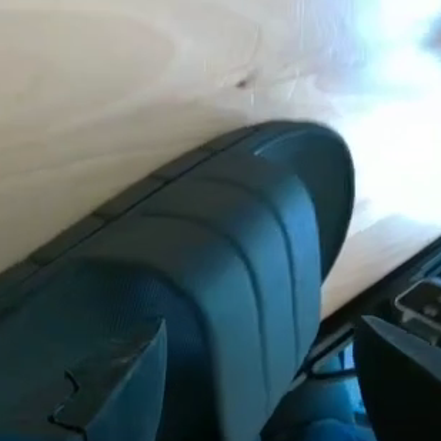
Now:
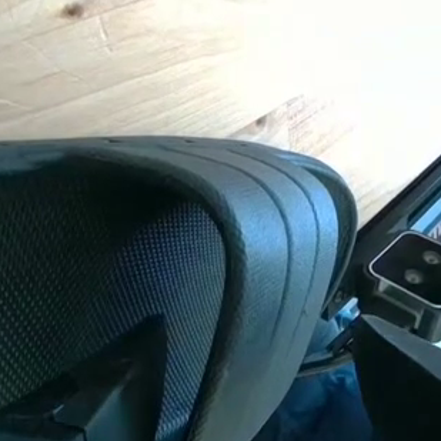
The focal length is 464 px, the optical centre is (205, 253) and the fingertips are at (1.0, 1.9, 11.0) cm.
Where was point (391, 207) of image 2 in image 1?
[412, 264]
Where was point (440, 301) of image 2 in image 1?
out of view
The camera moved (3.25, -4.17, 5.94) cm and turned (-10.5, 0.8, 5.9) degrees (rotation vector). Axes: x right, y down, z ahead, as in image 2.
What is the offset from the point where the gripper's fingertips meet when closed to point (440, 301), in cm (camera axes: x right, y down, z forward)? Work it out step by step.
Match in image 1: out of view, so can't triangulate
Estimated depth ≈ 21.0 cm
Right of the camera = (x - centre x) · depth / focal length = (440 - 205) · 21.0 / 464 = 10.6 cm
Down from the camera = (y - centre y) · depth / focal length = (301 - 253) · 21.0 / 464 = 2.2 cm
From the fingertips = (right, down, depth) - fingertips = (10.6, 2.2, 21.0) - (1.0, 1.9, 11.0) = (9.6, 0.3, 10.0) cm
Would the fingertips close on that exact spot? no
